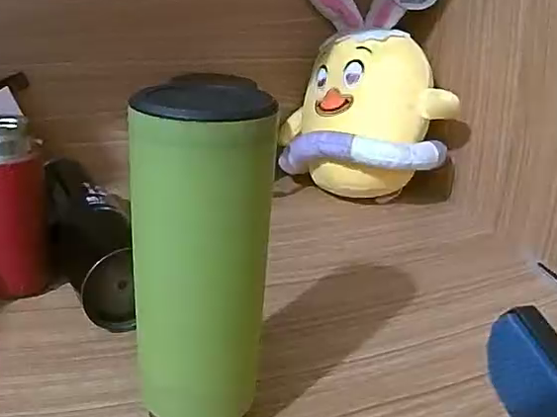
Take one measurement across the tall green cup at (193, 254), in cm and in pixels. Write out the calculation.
Actual span ≈ 6.1 cm
Opposite edges: (132, 254), (268, 254)
Apparent span = 268 - 132 = 136 px
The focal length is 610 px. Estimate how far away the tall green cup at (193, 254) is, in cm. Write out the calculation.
Distance = focal length · actual span / apparent span = 610 · 6.1 / 136 = 27.4 cm
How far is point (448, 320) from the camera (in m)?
0.41
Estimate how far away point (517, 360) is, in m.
0.10
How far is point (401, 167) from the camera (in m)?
0.55
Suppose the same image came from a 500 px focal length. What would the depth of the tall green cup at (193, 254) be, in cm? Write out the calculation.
Distance = focal length · actual span / apparent span = 500 · 6.1 / 136 = 22.4 cm
